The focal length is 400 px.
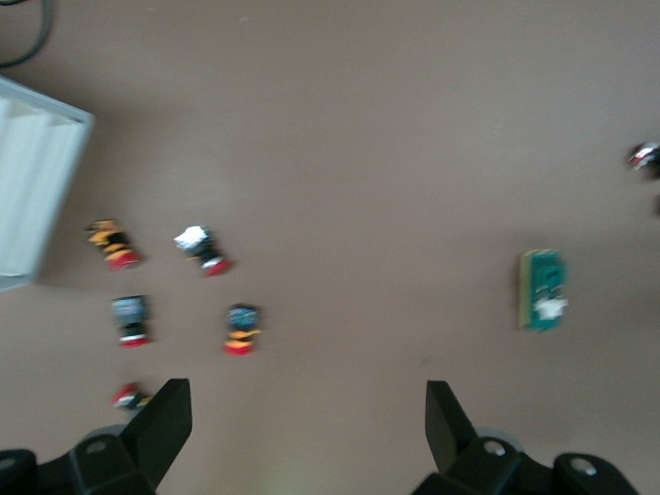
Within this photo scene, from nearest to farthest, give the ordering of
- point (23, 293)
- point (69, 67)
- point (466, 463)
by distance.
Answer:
point (466, 463) → point (69, 67) → point (23, 293)

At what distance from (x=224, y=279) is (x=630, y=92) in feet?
2.286

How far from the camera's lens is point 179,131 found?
610mm

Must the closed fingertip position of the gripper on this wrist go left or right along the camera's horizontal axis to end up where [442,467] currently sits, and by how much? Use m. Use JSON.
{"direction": "right", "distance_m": 0.047}

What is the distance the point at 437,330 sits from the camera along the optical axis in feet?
2.141

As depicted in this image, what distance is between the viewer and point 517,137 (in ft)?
2.025

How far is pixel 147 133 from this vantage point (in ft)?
2.002

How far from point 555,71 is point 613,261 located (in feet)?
1.034

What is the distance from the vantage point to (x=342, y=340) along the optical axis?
65.3cm

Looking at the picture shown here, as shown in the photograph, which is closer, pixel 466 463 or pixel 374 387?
pixel 466 463

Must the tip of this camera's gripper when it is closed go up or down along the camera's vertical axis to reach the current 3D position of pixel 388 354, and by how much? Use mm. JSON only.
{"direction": "down", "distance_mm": 106}

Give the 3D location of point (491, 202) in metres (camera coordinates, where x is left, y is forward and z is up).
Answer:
(-0.250, 0.629, 0.078)

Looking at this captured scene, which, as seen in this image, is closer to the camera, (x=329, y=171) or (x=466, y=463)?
(x=466, y=463)

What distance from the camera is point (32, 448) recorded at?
0.671m

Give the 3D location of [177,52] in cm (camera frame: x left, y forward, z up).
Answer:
(23.3, 59.6, 30.1)

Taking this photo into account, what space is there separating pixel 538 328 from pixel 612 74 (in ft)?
1.332

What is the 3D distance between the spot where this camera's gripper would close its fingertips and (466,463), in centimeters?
7.8

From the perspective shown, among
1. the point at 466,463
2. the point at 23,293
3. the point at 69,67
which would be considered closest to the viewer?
the point at 466,463

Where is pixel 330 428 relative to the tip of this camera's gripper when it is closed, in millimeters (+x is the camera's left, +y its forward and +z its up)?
(-6, 507, -235)

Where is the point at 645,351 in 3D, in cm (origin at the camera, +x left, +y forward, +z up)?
(-52.1, 66.2, -16.6)

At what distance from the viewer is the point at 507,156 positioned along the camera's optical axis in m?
0.620

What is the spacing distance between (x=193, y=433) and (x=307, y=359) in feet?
0.770

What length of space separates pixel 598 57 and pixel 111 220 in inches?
31.22

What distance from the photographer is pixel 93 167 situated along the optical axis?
24.26 inches

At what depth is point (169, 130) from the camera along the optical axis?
2.001 ft

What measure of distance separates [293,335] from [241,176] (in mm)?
266
